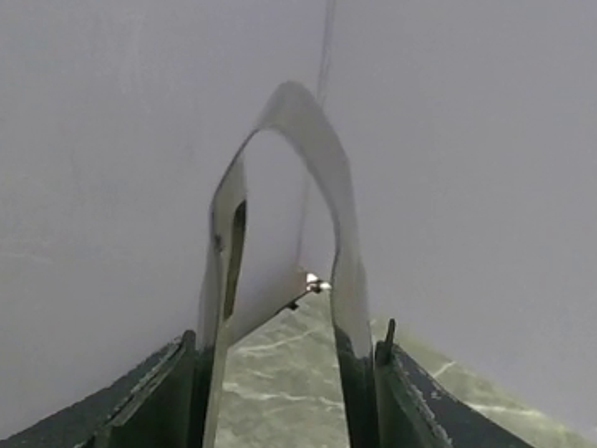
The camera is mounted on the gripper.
Query: What distance is the grey walls @ <579, 121> from the camera at?
Result: 35.1 centimetres
Query: which one closer to camera, the point at <377, 317> or the point at <242, 48>?
Result: the point at <242, 48>
Query: Measure how far the grey walls @ <579, 121> and the point at <412, 254> are from each other.
Result: 15.1 centimetres
Query: Which one is farther, camera-wise: the point at <171, 189> or the point at <412, 254>?
Result: the point at <412, 254>
Query: Tell me how far it is between the point at <123, 365> and the point at <171, 189>.
Result: 11.8 centimetres
Query: I want to know how far the point at <123, 365> is from the camera.
Result: 40.9 centimetres
Query: Please determine whether the point at <508, 302> is closer to the camera than the point at <327, 276>. Answer yes or no.
Result: yes
